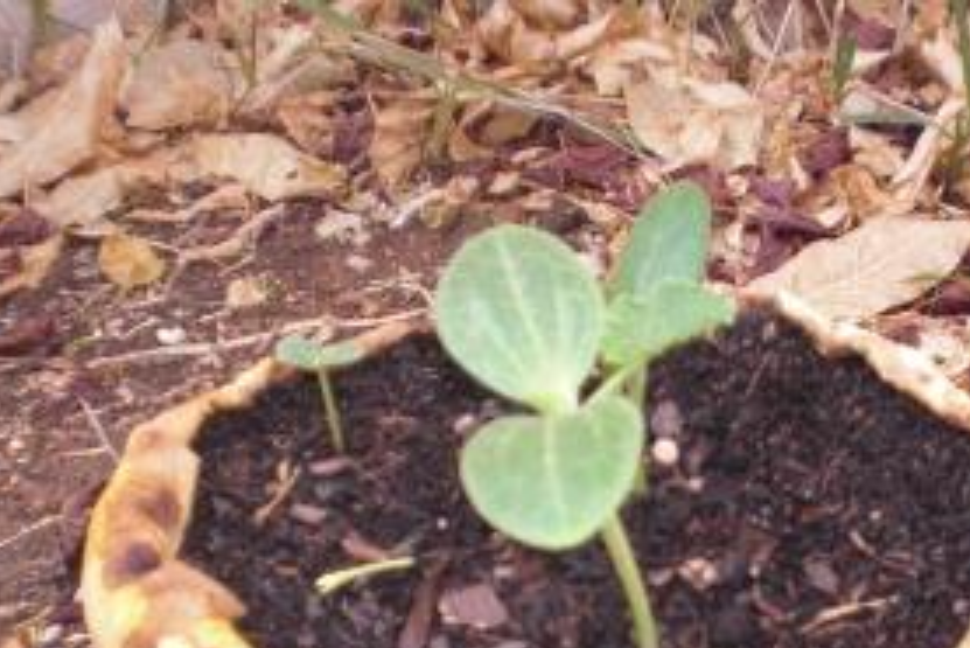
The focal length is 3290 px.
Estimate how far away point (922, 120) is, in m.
0.842
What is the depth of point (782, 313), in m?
0.655
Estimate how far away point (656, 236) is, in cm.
61.8
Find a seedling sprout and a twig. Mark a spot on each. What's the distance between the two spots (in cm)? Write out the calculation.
Seedling sprout: at (555, 362), depth ≈ 56.1 cm
Twig: at (239, 341), depth ≈ 79.5 cm
Difference across the image ≈ 8.1 cm
Depth difference = 79.5 − 56.1 = 23.4 cm
Total distance = √(difference across the image² + depth difference²) = √(8.1² + 23.4²) = 24.8 cm
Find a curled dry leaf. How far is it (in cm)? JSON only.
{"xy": [26, 131], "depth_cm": 86.7}
